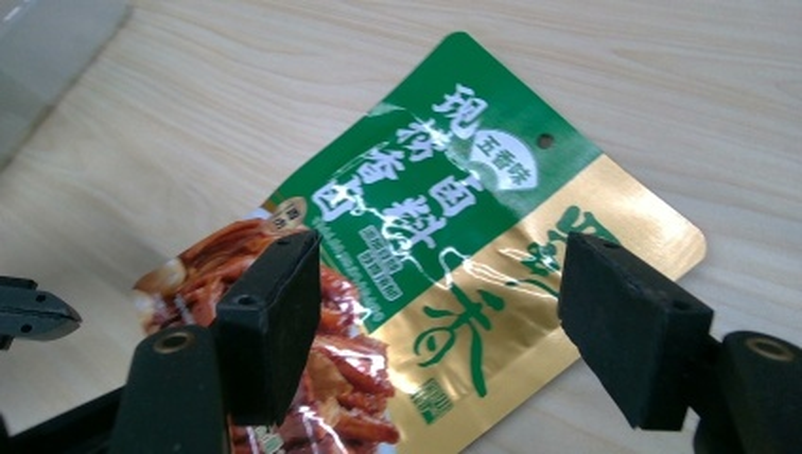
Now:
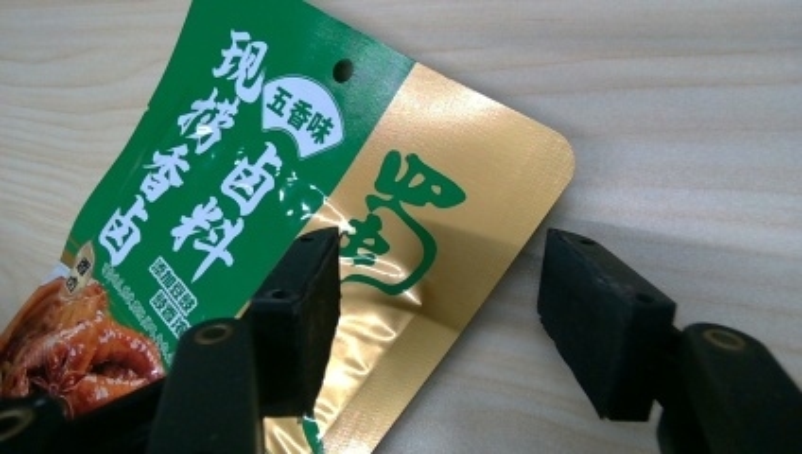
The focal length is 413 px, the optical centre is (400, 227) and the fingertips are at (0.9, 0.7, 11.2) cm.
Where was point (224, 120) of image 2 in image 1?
[436, 143]
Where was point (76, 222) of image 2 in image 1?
[287, 180]
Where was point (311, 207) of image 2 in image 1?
[503, 225]
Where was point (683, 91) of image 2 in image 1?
[782, 221]
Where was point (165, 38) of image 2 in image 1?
[382, 65]
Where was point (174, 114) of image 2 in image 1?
[393, 126]
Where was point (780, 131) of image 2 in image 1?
out of view
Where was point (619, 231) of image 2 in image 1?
[727, 298]
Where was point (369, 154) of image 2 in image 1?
[555, 202]
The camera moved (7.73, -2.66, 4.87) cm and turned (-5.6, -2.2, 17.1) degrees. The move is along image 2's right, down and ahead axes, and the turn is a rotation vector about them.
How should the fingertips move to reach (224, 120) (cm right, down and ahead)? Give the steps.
Same point in image 1: (436, 143)
Lens distortion: small
Without the rotation = (436, 143) rotated by (5.6, 2.2, -17.1) degrees = (420, 91)
Parallax in x = 420 − 224 = 196 px
Pixels from centre = 420 − 400 = 20 px
Depth = (focal length × move right − pixels from centre × move ahead) ÷ parallax = (413 × 7.73 − 20 × 4.87) ÷ 196 = (3192.49 − 97.4) ÷ 196 = 3095.09 ÷ 196 = 15.8 cm
Right of the camera = (x − centre x) × depth ÷ focal length = (224 − 400) × 15.8 ÷ 413 = -6.7 cm
Down from the camera = (y − centre y) × depth ÷ focal length = (120 − 227) × 15.8 ÷ 413 = -4.1 cm
From the fingertips = (right, down, depth) − fingertips = (-6.7, -4.1, 15.8) − (0.9, 0.7, 11.2) = (-7.6, -4.8, 4.6) cm
Between the fingers? no
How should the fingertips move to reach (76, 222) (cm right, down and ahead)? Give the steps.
Same point in image 1: (287, 180)
Lens distortion: small
Without the rotation = (287, 180) rotated by (5.6, 2.2, -17.1) degrees = (288, 173)
Parallax in x = 288 − 76 = 212 px
Pixels from centre = 288 − 400 = -112 px
Depth = (focal length × move right − pixels from centre × move ahead) ÷ parallax = (413 × 7.73 − (-112) × 4.87) ÷ 212 = (3192.49 − (-545.44)) ÷ 212 = 3737.93 ÷ 212 = 17.6 cm
Right of the camera ≈ -14.0 cm
Down from the camera ≈ -0.2 cm
From the fingertips = (right, down, depth) − fingertips = (-14.0, -0.2, 17.6) − (0.9, 0.7, 11.2) = (-14.9, -0.9, 6.4) cm
Between the fingers? no
